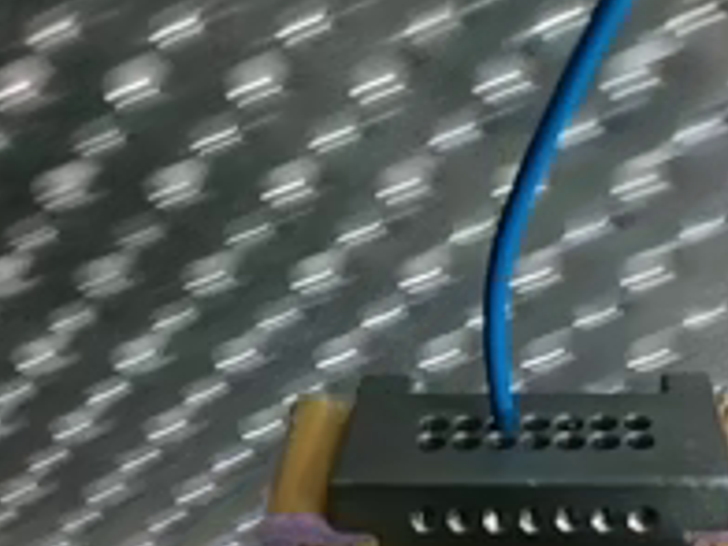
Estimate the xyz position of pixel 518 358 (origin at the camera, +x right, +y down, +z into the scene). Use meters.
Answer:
(0.029, 0.016, 0.212)

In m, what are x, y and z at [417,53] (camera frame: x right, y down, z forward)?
(0.008, -0.034, 0.175)

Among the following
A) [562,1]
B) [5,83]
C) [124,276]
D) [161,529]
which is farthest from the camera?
[161,529]

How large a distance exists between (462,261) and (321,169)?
30 millimetres

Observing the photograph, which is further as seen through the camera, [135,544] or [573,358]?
[135,544]

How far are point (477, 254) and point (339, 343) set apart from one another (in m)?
0.035

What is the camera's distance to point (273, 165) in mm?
194

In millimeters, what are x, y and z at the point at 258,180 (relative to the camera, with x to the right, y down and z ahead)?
(-18, -16, 196)

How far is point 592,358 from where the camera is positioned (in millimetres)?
209

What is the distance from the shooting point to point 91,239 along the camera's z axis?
0.212 meters

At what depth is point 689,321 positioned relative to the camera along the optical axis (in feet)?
0.653

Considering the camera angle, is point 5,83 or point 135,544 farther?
point 135,544

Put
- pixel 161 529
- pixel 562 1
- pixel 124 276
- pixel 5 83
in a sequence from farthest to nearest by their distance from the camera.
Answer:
pixel 161 529, pixel 124 276, pixel 5 83, pixel 562 1

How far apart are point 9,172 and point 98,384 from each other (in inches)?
2.02

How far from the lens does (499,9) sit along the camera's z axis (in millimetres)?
168

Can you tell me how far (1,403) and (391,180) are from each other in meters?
0.104

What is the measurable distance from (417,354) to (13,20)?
0.090 metres

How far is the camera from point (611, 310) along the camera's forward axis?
201 mm

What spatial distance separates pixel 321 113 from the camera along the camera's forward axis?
7.32 inches

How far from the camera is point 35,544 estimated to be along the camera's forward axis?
27.5 centimetres

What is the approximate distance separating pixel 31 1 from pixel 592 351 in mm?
112

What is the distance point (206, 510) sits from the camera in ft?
0.843

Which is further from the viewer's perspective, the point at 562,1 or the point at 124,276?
the point at 124,276
